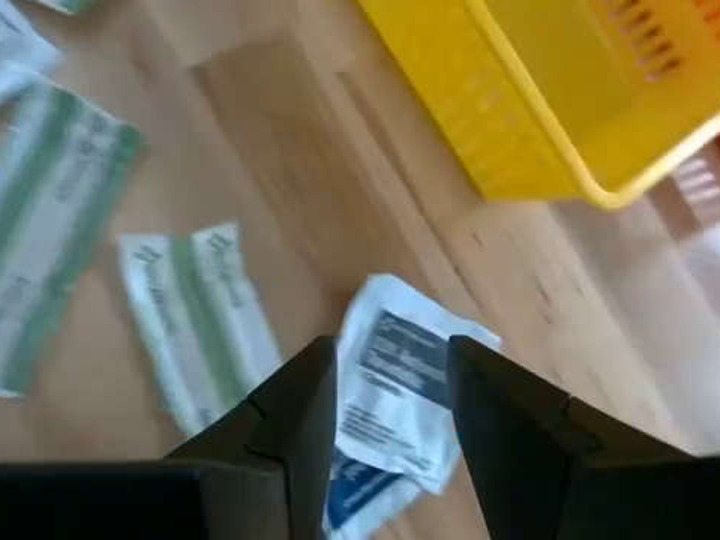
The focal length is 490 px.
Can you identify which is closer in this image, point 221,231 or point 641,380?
point 221,231

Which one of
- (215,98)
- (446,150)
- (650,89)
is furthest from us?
(650,89)

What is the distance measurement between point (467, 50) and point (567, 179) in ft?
0.141

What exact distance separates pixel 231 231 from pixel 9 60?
0.250 ft

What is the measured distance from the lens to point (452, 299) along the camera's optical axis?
0.164m

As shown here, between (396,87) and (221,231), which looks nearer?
(221,231)

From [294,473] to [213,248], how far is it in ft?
0.309

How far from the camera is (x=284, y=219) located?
0.497ft

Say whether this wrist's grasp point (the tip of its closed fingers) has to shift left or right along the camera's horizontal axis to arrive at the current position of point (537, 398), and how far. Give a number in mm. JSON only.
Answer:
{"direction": "right", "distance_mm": 18}

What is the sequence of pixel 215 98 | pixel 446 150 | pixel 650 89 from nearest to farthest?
pixel 215 98 → pixel 446 150 → pixel 650 89

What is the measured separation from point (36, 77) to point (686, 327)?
0.785 feet

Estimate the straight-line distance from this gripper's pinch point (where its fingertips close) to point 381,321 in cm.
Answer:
4.1

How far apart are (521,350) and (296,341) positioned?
7.8cm

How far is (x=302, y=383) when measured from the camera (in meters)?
0.080

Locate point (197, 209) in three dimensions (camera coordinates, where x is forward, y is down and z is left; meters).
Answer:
(0.144, -0.018, 0.049)

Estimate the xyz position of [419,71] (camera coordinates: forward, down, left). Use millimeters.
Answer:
(158, -64, -19)

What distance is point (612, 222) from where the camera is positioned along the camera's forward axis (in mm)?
188

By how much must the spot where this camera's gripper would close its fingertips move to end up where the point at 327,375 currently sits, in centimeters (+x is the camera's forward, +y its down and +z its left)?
(-2.4, 0.0, 1.4)

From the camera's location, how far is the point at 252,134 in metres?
0.152

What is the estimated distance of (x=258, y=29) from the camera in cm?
15.7

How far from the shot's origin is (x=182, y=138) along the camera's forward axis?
0.479ft

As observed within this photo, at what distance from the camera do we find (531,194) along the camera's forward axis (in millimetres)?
143

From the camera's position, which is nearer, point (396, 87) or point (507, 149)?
point (507, 149)

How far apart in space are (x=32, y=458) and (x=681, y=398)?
0.712ft

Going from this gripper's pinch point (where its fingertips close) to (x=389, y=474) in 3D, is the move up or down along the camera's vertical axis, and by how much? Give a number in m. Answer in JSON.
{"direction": "down", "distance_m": 0.043}

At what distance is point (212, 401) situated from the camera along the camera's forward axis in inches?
5.40

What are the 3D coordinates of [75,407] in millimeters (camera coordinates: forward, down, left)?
(129, 37, 77)
